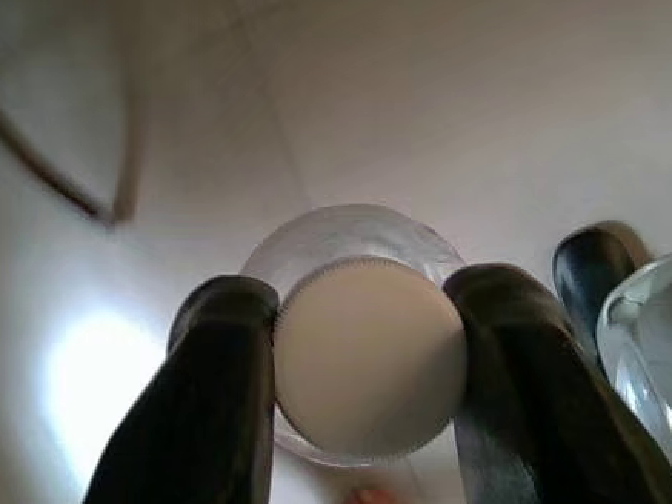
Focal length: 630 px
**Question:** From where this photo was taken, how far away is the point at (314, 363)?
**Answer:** 86mm.

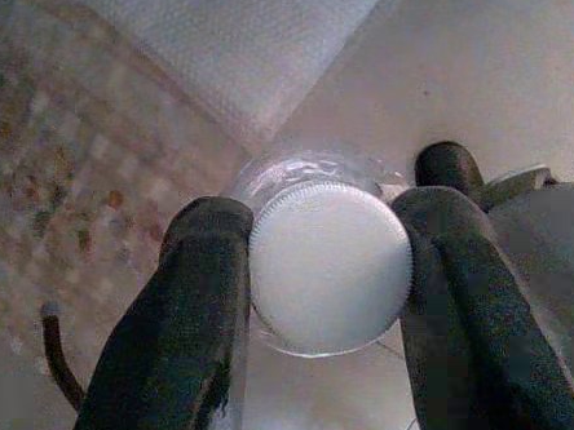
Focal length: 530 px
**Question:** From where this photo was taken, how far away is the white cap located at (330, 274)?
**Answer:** 89mm.

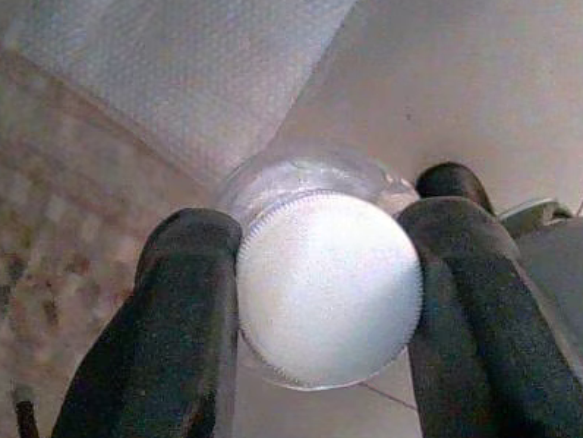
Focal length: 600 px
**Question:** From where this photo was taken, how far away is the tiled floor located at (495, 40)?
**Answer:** 574mm.

